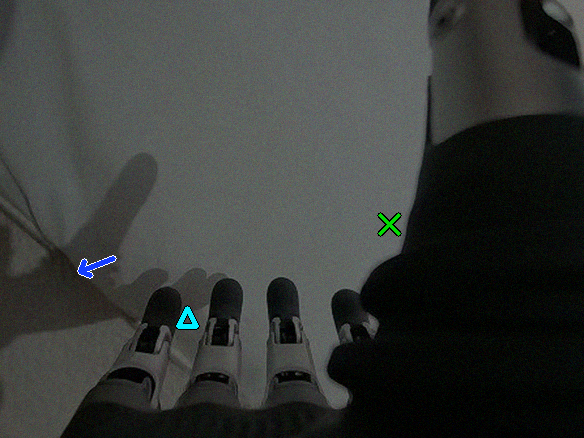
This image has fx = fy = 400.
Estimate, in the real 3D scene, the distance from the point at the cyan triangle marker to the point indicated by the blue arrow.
7.9 cm
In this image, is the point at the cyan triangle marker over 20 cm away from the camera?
yep
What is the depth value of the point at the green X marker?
30.1 cm
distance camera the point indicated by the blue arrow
26.3 cm
